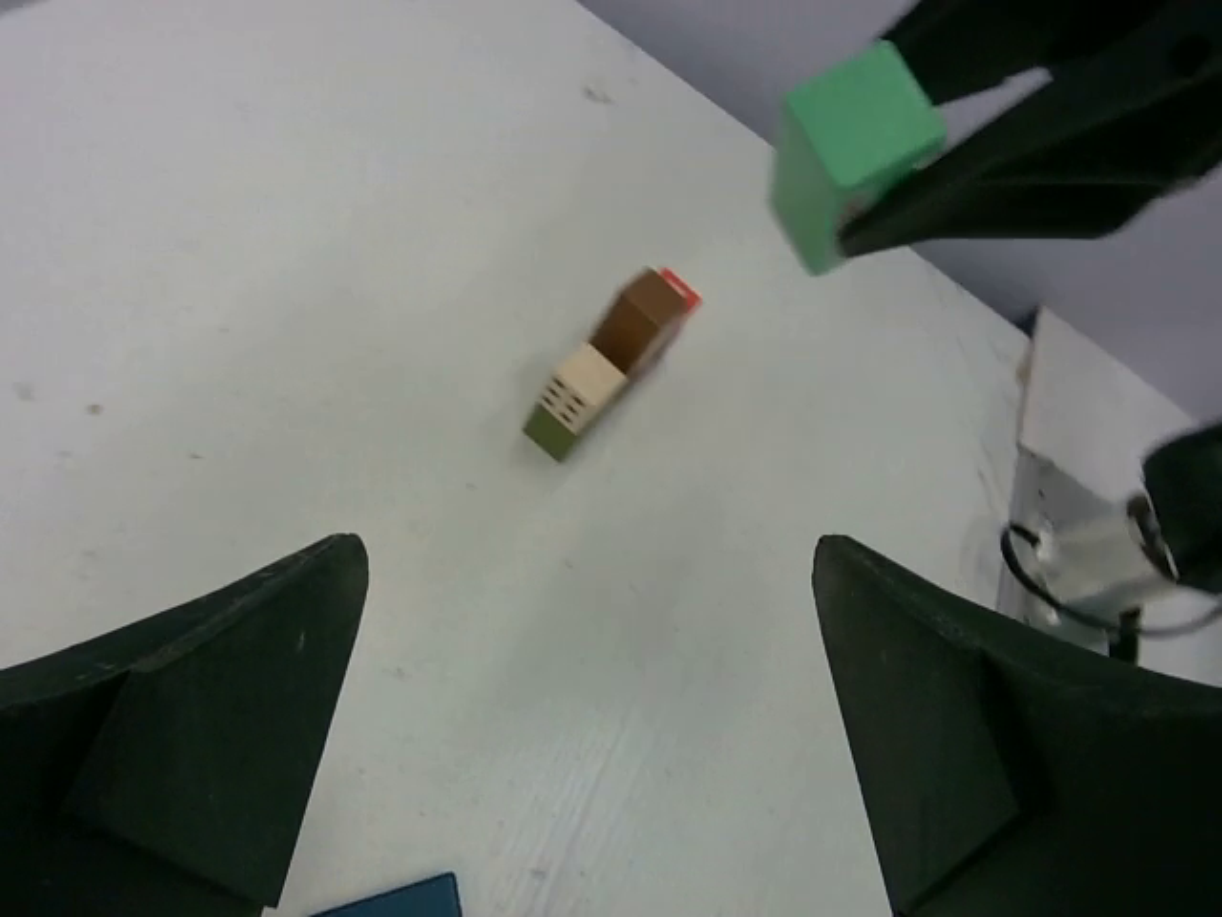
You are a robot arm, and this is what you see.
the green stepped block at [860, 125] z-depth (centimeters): 19.8
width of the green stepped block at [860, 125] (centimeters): 3.7
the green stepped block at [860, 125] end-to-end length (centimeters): 5.8
